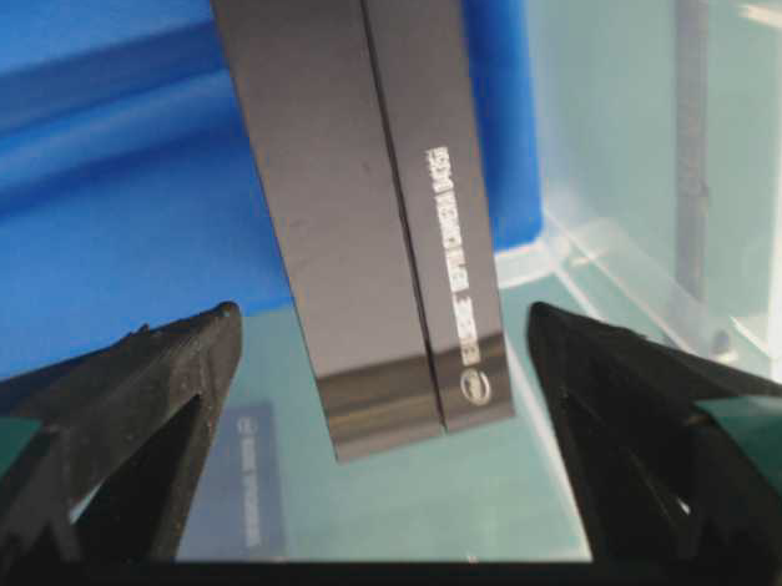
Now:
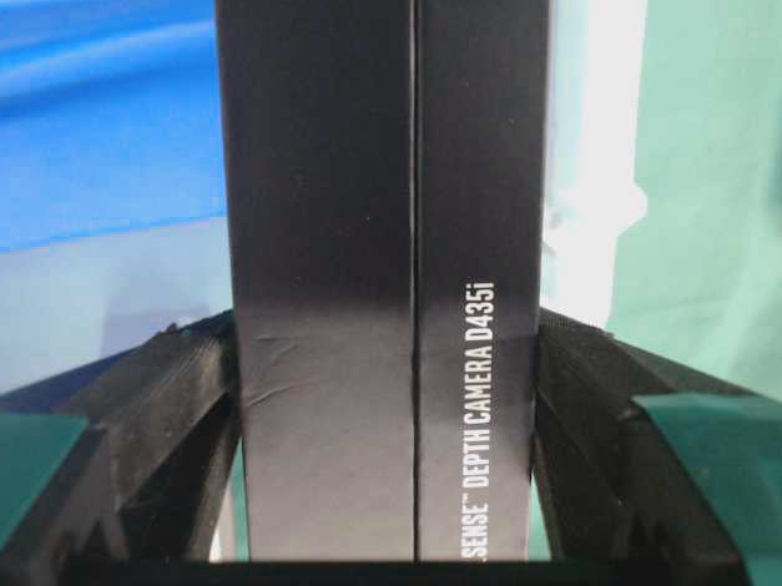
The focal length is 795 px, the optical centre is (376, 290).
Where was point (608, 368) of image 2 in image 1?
on the gripper
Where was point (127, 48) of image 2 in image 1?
[144, 121]
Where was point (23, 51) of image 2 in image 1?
[17, 137]
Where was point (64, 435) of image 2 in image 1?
on the gripper
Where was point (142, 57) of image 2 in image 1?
[164, 132]
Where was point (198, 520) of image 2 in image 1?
on the gripper
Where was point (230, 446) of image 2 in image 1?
on the gripper
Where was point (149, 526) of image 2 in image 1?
on the gripper
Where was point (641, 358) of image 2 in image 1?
on the gripper
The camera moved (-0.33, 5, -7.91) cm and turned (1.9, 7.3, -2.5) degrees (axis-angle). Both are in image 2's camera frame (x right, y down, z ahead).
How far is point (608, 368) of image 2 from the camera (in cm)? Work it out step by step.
In image 1: it moves with the camera, so can't triangulate
Estimated depth ≈ 11.7 cm
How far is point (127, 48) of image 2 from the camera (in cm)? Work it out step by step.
In image 1: (144, 121)
Lens distortion: small
Without the rotation = (144, 121) rotated by (-1.9, -7.3, 2.5) degrees = (39, 129)
Shift in x = 39 - 127 = -88 px
Pixels from centre = 39 - 376 = -337 px
Depth = (focal length * move right - pixels from centre * move ahead) / shift = (795 * (-0.33) - (-337) * (-7.91)) / (-88) = (-262.35 - 2665.67) / (-88) = -2928.02 / (-88) = 33.3 cm
